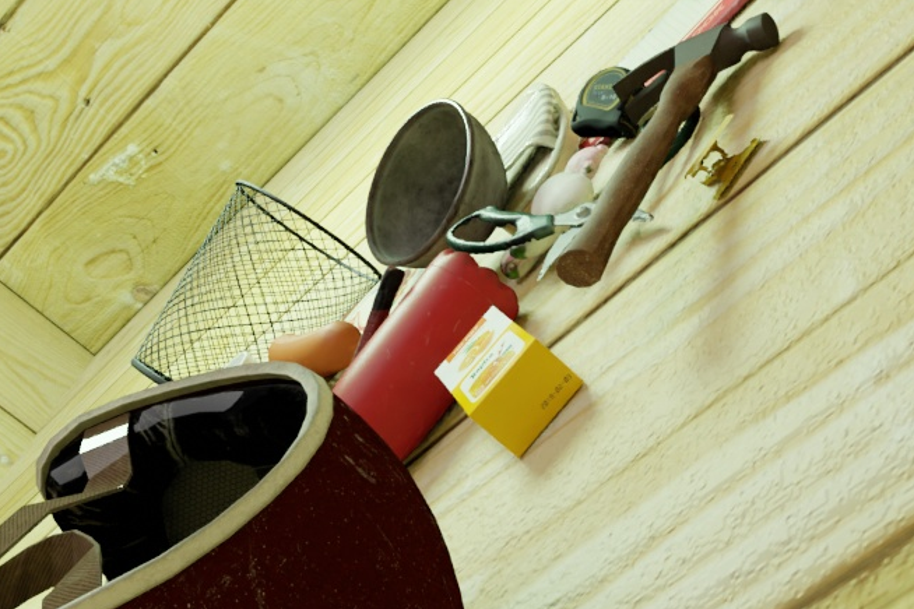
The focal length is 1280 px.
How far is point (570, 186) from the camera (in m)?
0.909
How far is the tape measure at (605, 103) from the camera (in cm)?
104.3
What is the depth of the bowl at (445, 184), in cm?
105.7
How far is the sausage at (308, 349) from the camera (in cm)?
106.0
